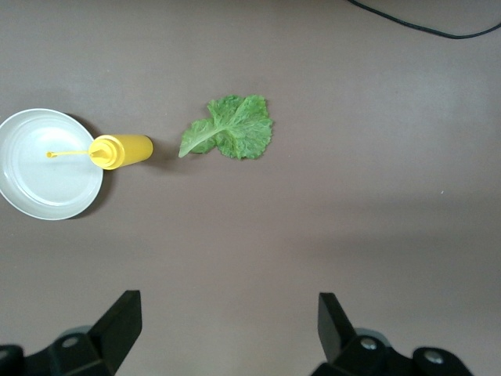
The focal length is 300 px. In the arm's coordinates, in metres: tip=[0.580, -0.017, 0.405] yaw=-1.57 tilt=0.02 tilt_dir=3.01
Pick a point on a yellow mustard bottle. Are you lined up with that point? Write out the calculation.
Yellow mustard bottle: at (121, 151)
Spot straight below the gripper: (245, 191)
Gap right in the image ≈ -0.167 m
Gap up in the image ≈ 0.078 m
Image right, in the arm's axes = (cos(yaw), sin(yaw)) = (cos(-1.57), sin(-1.57)) = (0.001, -1.000)
Image up, in the arm's axes = (-sin(yaw), cos(yaw)) = (1.000, 0.001)
Move = gap right × image right + gap up × image up = -0.167 × (0.001, -1.000) + 0.078 × (1.000, 0.001) = (0.078, 0.167) m
New position = tip + move = (0.580, -0.017) + (0.078, 0.167) = (0.658, 0.150) m
Length of the move = √(0.078² + 0.167²) = 0.184 m
Lined up (within 0.02 m)? 0.184 ≥ 0.02, so no
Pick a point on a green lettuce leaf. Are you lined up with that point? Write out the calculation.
Green lettuce leaf: at (228, 128)
Spot straight below the gripper: (245, 191)
Gap right in the image ≈ -0.025 m
Gap up in the image ≈ 0.114 m
Image right, in the arm's axes = (cos(yaw), sin(yaw)) = (cos(-1.57), sin(-1.57)) = (0.001, -1.000)
Image up, in the arm's axes = (-sin(yaw), cos(yaw)) = (1.000, 0.001)
Move = gap right × image right + gap up × image up = -0.025 × (0.001, -1.000) + 0.114 × (1.000, 0.001) = (0.114, 0.025) m
New position = tip + move = (0.580, -0.017) + (0.114, 0.025) = (0.694, 0.008) m
Length of the move = √(0.114² + 0.025²) = 0.117 m
Lined up (within 0.02 m)? 0.117 ≥ 0.02, so no
